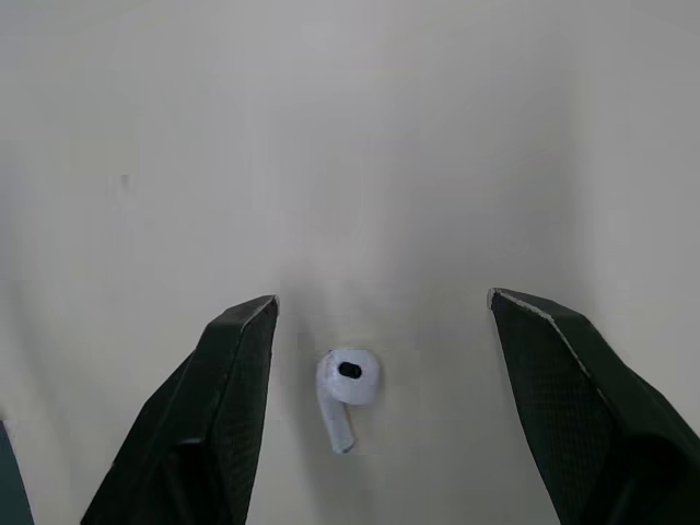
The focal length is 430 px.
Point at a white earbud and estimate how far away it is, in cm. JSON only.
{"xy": [346, 372], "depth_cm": 11.9}
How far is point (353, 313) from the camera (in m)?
0.12
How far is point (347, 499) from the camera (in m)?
0.12
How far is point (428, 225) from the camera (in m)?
0.11
